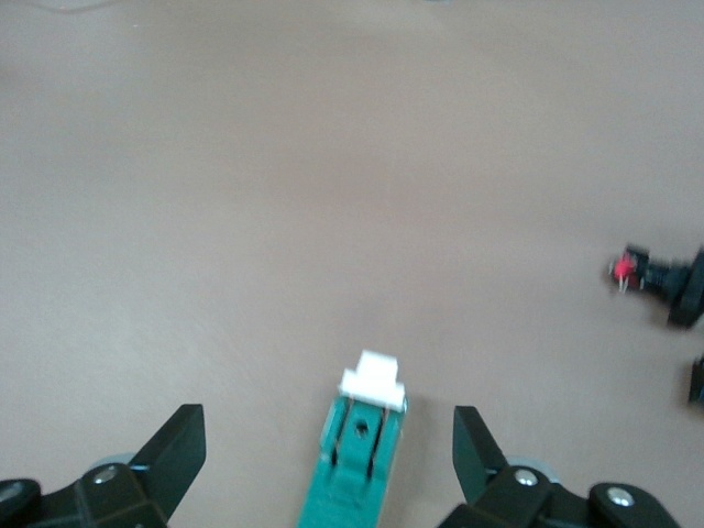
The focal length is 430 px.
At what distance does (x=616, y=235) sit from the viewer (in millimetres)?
344

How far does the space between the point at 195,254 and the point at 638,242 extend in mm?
369

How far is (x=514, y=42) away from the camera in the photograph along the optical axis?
472mm

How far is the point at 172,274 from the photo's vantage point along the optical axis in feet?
1.20

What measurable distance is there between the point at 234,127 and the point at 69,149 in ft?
0.59

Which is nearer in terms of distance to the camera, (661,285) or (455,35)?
(661,285)

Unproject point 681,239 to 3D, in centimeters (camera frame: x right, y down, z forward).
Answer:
(26.0, -2.4, 33.7)

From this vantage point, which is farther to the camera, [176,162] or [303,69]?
[303,69]

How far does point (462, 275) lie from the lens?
34.0 cm

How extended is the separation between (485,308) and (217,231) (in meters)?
0.24

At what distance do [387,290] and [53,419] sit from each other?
10.52 inches

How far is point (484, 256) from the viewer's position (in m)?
0.35

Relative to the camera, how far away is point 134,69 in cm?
51.1

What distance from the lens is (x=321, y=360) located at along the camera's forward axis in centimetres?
31.6

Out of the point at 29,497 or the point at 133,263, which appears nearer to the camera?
the point at 29,497

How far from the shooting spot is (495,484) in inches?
4.07

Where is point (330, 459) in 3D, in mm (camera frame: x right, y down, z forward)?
(-15, 111, 249)
